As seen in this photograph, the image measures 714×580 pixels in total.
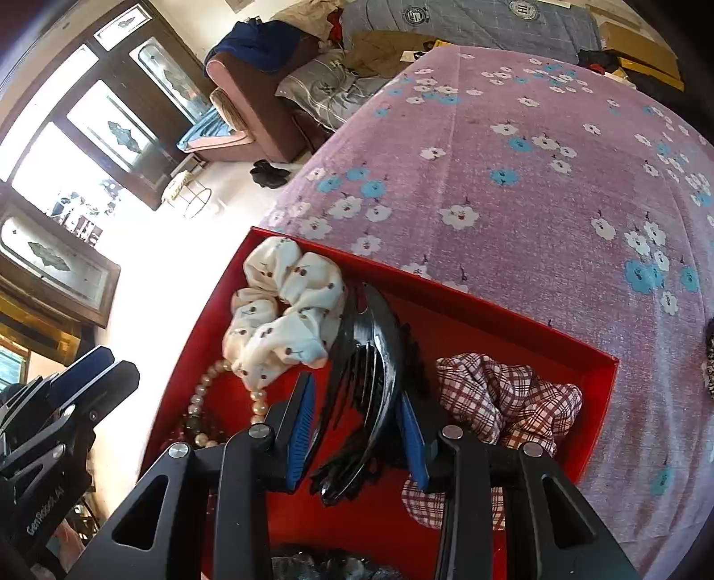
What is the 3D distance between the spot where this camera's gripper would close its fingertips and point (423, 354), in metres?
0.041

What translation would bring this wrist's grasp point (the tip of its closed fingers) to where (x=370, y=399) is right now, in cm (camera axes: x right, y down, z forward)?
(0.7, 0.3, -1.7)

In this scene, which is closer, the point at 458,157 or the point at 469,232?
the point at 469,232

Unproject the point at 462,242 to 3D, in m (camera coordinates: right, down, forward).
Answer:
(0.073, -0.043, 0.167)

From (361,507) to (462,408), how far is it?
81mm

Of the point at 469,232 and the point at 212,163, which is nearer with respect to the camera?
the point at 469,232

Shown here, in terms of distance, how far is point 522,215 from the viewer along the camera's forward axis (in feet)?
0.518

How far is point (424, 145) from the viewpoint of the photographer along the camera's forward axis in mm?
213

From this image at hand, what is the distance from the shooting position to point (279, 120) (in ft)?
4.296

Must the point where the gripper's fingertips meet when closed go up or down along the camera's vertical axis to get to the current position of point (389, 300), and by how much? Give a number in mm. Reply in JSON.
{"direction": "up", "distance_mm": 41}

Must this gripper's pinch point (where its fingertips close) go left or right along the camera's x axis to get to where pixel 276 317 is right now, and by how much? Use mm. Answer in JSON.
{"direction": "left", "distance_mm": 47}

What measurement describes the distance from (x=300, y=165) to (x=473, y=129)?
1.629 m

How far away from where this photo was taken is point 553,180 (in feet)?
0.518

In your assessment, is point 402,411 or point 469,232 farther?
point 469,232

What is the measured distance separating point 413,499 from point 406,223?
0.561 feet

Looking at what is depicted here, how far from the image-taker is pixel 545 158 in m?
0.167

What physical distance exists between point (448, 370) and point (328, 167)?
0.700 ft

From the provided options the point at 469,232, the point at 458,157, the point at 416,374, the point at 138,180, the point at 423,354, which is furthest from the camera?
the point at 138,180

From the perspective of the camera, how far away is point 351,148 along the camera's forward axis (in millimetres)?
238

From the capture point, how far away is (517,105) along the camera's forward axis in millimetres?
201

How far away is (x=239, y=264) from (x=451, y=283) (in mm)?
140

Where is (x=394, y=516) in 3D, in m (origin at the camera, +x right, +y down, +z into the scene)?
(0.022, 0.111, 0.113)

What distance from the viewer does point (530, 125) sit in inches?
7.29

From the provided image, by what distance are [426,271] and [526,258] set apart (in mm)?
68

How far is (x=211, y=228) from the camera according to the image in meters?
1.703

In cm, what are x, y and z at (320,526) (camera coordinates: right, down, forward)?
(-1.9, 12.8, 12.2)

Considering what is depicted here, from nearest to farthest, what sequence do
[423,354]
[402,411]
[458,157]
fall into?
1. [402,411]
2. [423,354]
3. [458,157]
